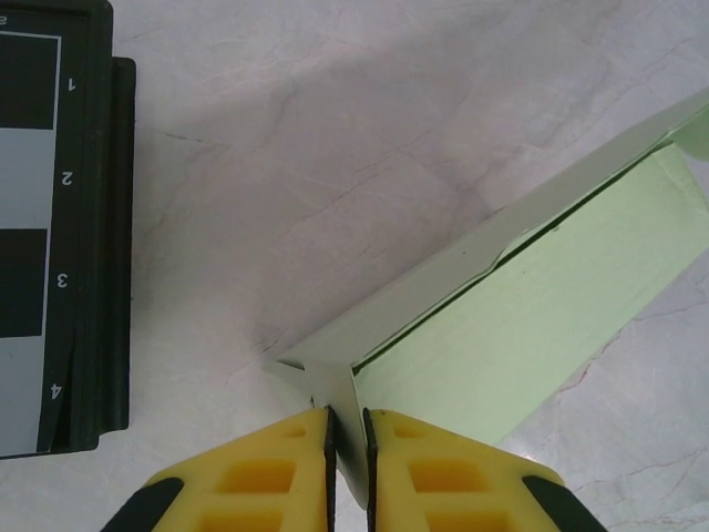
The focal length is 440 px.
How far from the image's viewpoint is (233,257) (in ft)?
0.703

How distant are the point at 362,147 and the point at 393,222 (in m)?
0.045

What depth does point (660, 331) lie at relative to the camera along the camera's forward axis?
26.1cm

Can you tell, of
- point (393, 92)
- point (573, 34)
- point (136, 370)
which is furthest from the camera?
point (573, 34)

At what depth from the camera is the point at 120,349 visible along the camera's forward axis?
0.626 ft

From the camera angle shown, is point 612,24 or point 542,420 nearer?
point 542,420

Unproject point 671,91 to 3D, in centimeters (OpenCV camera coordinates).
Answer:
(22.4, -12.2, 29.8)

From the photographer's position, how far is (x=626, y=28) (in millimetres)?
300

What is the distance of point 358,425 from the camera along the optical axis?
0.234ft

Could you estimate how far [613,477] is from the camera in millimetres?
237

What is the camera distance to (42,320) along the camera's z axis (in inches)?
6.10

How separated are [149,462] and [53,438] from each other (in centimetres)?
5.1

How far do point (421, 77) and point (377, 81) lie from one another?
2.8 cm

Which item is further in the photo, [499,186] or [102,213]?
[499,186]

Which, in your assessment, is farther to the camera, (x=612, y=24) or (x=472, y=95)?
(x=612, y=24)

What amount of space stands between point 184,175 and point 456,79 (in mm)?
169

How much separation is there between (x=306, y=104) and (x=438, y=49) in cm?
9.2

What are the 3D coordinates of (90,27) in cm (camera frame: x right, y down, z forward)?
(-10.6, -9.9, 17.7)

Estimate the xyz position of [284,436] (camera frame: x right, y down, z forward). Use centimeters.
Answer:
(-1.0, 2.7, 7.0)

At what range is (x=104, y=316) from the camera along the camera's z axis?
0.614 ft

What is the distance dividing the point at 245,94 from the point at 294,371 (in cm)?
14.6

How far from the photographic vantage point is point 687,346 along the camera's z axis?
0.263 meters

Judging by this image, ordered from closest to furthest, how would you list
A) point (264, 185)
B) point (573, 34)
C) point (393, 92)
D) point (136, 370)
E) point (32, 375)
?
1. point (32, 375)
2. point (136, 370)
3. point (264, 185)
4. point (393, 92)
5. point (573, 34)
